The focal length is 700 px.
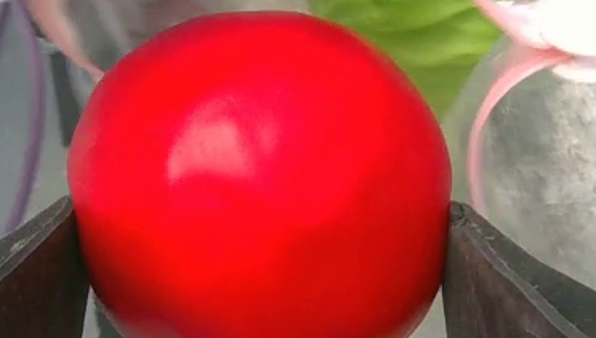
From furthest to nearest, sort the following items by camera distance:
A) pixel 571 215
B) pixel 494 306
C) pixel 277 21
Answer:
pixel 571 215, pixel 277 21, pixel 494 306

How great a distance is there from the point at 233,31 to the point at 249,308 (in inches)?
1.93

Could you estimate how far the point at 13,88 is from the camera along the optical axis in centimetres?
45.7

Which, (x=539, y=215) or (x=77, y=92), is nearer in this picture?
(x=539, y=215)

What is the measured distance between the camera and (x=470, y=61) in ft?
0.736

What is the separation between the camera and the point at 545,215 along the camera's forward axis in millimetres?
334

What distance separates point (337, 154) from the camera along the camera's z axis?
119 mm

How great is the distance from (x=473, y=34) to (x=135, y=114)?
0.441 feet

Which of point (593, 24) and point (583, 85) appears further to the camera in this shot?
point (583, 85)

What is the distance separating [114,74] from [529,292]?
0.082 m

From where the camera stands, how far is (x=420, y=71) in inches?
9.02

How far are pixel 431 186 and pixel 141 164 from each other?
2.09 inches

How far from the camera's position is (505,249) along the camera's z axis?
11.5 centimetres

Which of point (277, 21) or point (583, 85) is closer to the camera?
point (277, 21)

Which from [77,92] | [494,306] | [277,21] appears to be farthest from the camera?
[77,92]

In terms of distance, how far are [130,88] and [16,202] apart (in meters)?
0.354

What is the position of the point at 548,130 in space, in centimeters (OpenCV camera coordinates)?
(12.3, -1.9, 33.9)

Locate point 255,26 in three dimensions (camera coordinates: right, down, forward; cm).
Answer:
(-0.8, -2.6, 12.6)

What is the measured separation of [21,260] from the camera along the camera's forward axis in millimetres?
106

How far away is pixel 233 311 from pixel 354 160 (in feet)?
0.107

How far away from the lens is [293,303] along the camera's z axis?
0.118 m

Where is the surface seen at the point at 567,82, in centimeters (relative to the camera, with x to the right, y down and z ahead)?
(13.3, -4.3, 33.9)

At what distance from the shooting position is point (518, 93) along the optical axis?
34.7 cm
